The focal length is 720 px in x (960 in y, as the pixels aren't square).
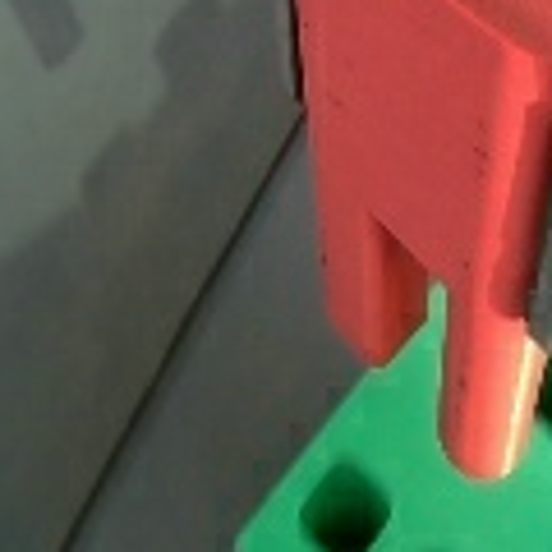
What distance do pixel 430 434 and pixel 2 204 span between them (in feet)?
0.625

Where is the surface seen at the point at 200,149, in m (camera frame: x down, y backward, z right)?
(-0.048, -0.376, -0.037)

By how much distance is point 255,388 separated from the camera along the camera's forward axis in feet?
1.119

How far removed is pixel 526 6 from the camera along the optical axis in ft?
0.343

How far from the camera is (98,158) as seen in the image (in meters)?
0.346

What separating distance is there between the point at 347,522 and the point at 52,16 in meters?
0.213

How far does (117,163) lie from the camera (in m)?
0.351

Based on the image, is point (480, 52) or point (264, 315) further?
point (264, 315)

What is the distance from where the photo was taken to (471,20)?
10.6 centimetres

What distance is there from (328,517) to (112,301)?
0.425ft

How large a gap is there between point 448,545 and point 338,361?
115 millimetres

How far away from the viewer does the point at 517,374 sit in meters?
0.150

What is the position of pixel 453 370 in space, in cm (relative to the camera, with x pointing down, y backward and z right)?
(1.6, -15.8, 4.0)

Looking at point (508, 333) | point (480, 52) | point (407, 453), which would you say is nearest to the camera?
point (480, 52)

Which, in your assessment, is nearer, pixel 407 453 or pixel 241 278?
pixel 407 453

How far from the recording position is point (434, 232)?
0.139 m

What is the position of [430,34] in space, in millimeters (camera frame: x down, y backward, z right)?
(-29, -114, 25)

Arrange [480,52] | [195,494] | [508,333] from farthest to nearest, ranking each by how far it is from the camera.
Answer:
[195,494] → [508,333] → [480,52]

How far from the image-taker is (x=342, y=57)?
0.139m

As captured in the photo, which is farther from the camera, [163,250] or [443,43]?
[163,250]

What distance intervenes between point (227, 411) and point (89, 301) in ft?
0.232

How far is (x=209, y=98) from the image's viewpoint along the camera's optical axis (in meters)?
0.384

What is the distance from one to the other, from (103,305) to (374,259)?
196 mm
